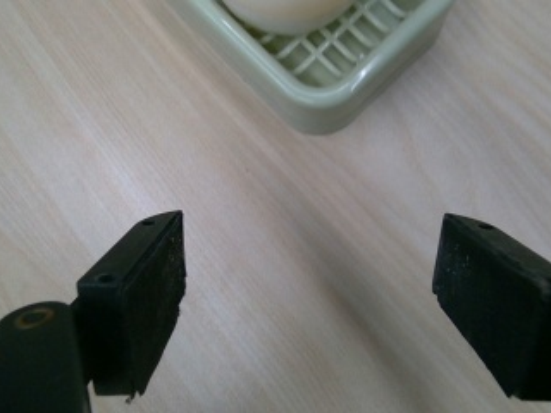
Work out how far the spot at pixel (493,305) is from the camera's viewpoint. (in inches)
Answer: 3.0 in
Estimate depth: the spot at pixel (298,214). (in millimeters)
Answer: 167 mm
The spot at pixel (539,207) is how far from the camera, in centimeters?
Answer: 15.8 cm
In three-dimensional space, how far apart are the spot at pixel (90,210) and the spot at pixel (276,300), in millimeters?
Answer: 97 mm
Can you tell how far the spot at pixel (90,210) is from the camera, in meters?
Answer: 0.177 m
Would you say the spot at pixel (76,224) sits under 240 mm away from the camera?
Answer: Yes
